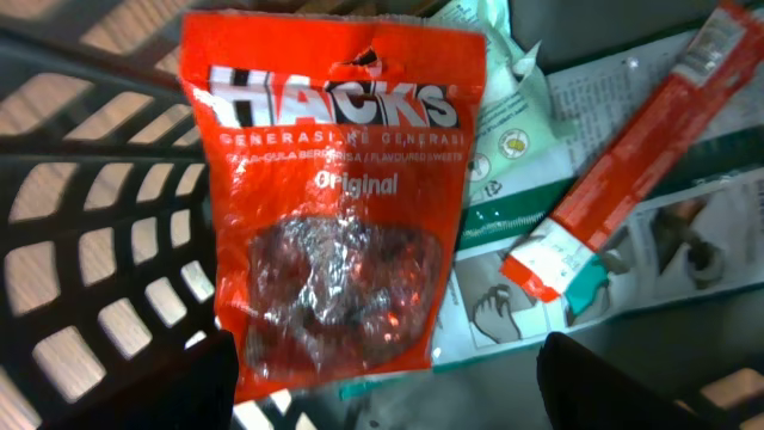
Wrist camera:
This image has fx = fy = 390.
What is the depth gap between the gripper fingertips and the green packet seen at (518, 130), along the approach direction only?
Looks like 9.5 centimetres.
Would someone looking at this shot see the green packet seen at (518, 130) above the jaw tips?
Yes.
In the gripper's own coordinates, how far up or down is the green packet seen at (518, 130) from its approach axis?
The gripper should go 3.2 centimetres up.
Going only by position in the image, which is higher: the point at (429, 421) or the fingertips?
The fingertips are higher in the image.
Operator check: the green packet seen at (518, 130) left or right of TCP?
Right!
